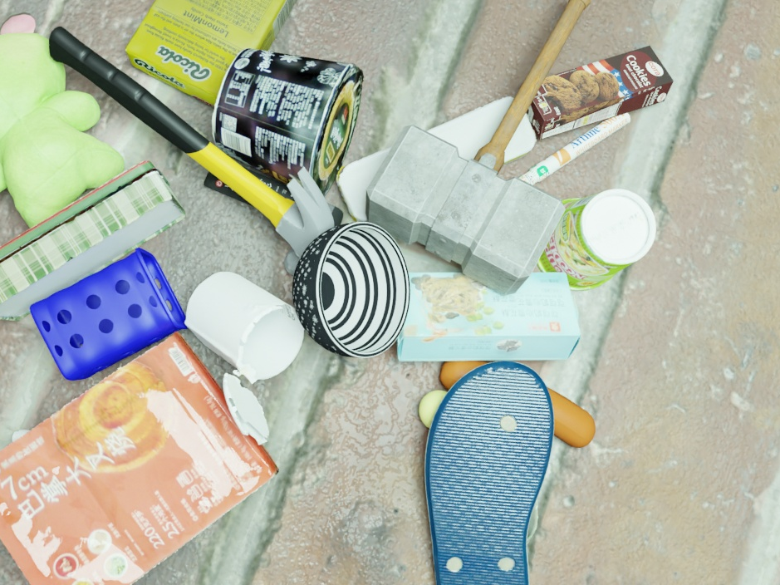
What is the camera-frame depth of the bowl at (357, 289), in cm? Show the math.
Opposite edges: (352, 222), (352, 357)
Actual size across the view ≈ 12.2 cm
Apparent size = 357 - 222 = 135 px
Focal length ≈ 760 px
Depth = focal length · actual size / apparent size = 760 · 12.2 / 135 = 68.7 cm
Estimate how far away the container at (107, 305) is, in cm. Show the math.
Opposite edges: (46, 346), (169, 283)
Actual size across the view ≈ 13.2 cm
Apparent size = √((169 - 46)² + (346 - 283)²) = 138 px
Depth = focal length · actual size / apparent size = 760 · 13.2 / 138 = 72.7 cm
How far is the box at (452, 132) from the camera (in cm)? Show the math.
Opposite edges: (342, 197), (527, 118)
Actual size across the view ≈ 20.7 cm
Apparent size = √((527 - 342)² + (197 - 118)²) = 201 px
Depth = focal length · actual size / apparent size = 760 · 20.7 / 201 = 78.3 cm
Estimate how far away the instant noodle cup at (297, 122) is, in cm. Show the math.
Opposite edges: (212, 121), (356, 121)
Actual size across the view ≈ 13.9 cm
Apparent size = 356 - 212 = 144 px
Depth = focal length · actual size / apparent size = 760 · 13.9 / 144 = 73.4 cm
